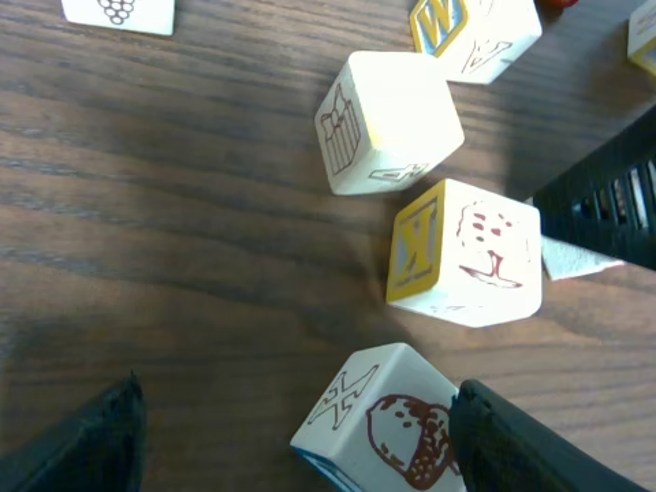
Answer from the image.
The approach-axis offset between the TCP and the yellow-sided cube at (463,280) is 27 mm.
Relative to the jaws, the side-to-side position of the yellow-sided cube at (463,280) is 43 mm right.
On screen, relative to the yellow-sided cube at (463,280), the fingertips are lower.
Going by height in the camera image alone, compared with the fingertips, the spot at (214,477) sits lower.
